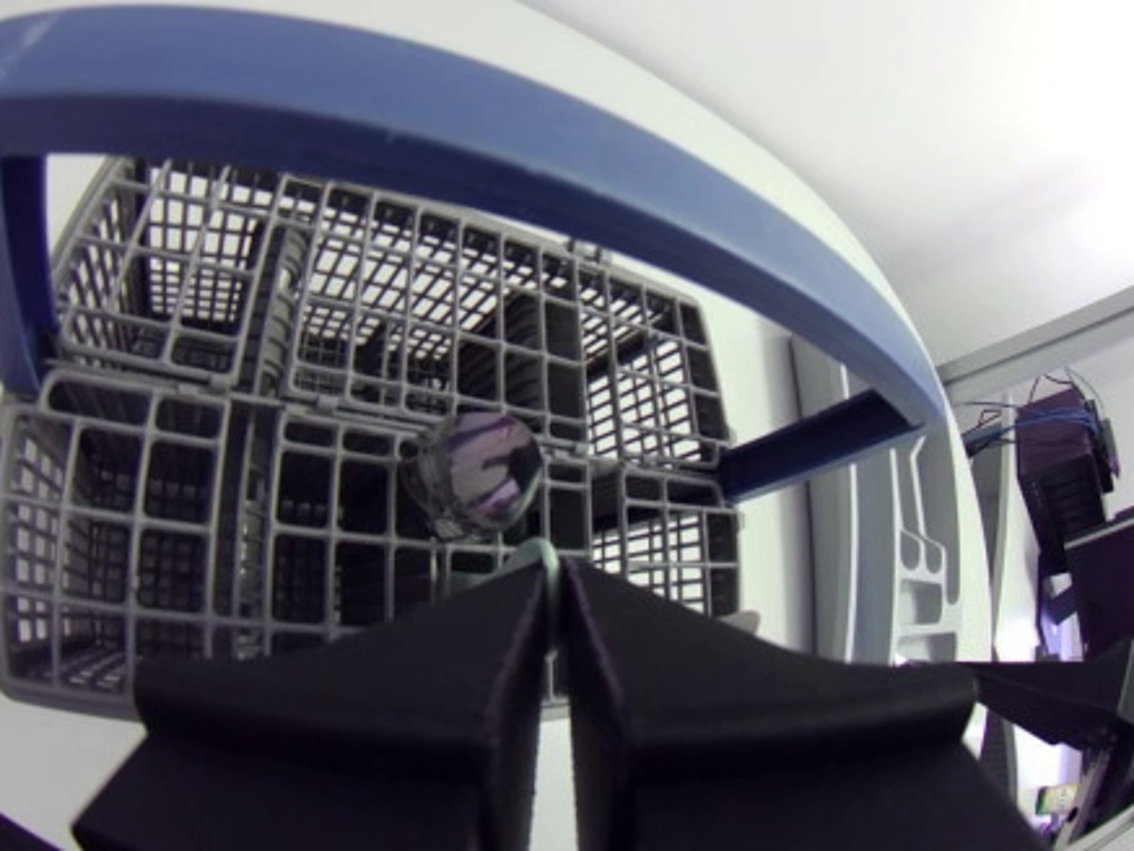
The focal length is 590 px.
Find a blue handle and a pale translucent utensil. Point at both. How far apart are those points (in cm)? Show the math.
Blue handle: pixel (525, 156), depth ≈ 5.4 cm
Pale translucent utensil: pixel (481, 478), depth ≈ 12.1 cm
Offset in the image plane ≈ 4.0 cm
Depth offset = 12.1 - 5.4 = 6.7 cm
Straight-line distance = √(offset in the image plane² + depth offset²) = √(4.0² + 6.7²) = 7.8 cm
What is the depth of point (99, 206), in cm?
10.9
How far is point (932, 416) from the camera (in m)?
0.13
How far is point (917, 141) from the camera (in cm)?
61.0
